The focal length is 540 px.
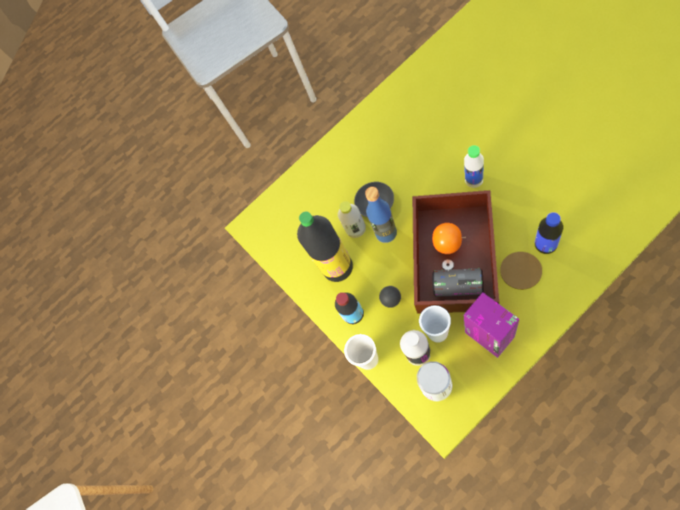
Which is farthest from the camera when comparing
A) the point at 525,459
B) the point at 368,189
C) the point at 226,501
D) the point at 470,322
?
the point at 226,501

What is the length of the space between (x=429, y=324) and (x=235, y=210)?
52.56 inches

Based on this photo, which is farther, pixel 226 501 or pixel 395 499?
pixel 226 501

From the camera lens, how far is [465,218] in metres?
1.448

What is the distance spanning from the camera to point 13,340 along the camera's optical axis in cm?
243.0

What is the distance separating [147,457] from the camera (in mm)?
2079

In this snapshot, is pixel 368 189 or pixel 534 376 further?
pixel 534 376

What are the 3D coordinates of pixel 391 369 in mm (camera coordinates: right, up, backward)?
(128, -284, -1343)

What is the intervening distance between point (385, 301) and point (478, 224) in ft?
1.073

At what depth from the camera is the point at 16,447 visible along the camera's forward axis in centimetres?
222.3

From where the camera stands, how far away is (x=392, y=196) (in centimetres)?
150.6

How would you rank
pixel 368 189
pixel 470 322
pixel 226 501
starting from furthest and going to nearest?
pixel 226 501 → pixel 368 189 → pixel 470 322

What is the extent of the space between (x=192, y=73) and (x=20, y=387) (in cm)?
152.5

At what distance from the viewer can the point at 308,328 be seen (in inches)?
83.82

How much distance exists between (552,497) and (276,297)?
121.5cm

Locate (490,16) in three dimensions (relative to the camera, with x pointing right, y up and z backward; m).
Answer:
(0.472, 0.746, -1.689)

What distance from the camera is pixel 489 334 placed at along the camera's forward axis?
1.164m

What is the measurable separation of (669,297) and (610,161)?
28.92 inches

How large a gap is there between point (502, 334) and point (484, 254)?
29.8 cm

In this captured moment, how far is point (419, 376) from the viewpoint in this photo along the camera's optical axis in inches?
47.73

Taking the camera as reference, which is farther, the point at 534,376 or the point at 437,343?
the point at 534,376

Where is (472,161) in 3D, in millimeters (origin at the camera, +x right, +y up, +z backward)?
(336, 239, -1373)

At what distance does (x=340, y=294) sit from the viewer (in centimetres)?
130.3
